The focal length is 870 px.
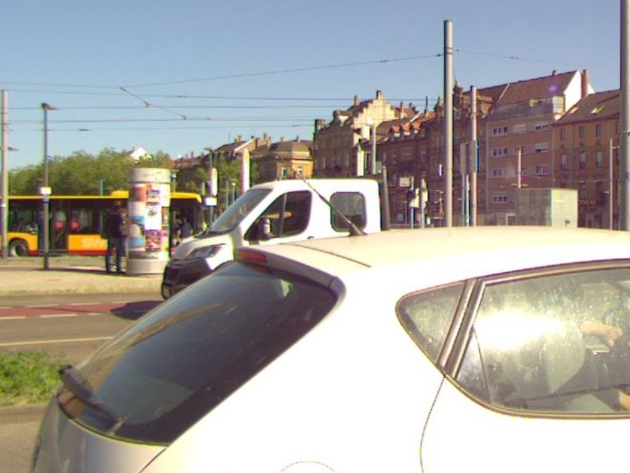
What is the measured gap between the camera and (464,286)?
2.08 metres

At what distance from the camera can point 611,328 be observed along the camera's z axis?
3289mm

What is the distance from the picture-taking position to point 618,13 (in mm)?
9815

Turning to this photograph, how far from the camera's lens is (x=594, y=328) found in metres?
3.38

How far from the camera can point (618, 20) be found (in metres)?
9.82

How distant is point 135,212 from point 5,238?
21.0 m

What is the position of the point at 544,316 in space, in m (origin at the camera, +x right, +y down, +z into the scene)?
(0.83, 0.28, 3.07)

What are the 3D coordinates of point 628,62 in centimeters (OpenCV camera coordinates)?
(370, -199, 984)

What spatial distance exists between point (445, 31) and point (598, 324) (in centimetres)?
2253

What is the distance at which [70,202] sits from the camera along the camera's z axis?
45.3 metres

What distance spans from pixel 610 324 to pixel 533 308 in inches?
27.9

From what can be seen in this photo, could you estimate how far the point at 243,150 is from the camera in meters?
26.1

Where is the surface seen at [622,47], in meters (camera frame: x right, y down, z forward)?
(3.61, -2.14, 9.77)

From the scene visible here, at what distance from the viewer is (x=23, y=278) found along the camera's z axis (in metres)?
22.1

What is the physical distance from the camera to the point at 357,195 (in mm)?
14591

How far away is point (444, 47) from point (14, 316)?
14.9 m
